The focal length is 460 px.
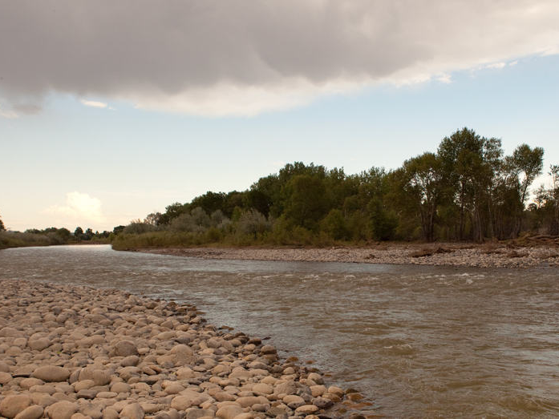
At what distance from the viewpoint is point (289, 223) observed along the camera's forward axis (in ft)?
163

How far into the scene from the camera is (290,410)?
14.5ft

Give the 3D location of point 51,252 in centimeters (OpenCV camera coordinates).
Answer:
(-2318, 446, 4975)

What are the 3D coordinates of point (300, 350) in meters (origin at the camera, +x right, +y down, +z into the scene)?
(0.34, 2.18, 7.08)

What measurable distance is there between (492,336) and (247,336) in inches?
162

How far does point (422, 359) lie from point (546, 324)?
350cm

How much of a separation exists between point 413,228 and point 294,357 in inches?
1723

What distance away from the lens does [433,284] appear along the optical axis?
14.7 metres

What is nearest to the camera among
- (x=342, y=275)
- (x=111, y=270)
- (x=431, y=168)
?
(x=342, y=275)

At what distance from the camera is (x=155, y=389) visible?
4814mm

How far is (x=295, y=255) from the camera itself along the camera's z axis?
32.7m

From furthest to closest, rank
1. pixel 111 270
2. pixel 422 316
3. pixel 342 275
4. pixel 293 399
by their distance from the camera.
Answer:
1. pixel 111 270
2. pixel 342 275
3. pixel 422 316
4. pixel 293 399

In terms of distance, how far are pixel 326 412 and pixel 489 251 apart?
24.6 metres

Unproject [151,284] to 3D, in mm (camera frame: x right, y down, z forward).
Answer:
(-4664, 2800, 17576)

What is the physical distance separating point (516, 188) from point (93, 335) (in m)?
42.7

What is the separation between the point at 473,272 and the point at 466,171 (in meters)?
23.8

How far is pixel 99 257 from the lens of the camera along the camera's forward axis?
3894 cm

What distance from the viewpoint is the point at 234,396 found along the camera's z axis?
15.0 ft

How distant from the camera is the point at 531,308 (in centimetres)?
974

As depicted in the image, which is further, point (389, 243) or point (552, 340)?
point (389, 243)

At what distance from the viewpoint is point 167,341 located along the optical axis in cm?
701

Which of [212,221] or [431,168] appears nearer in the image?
[431,168]

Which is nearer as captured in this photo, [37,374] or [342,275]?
[37,374]
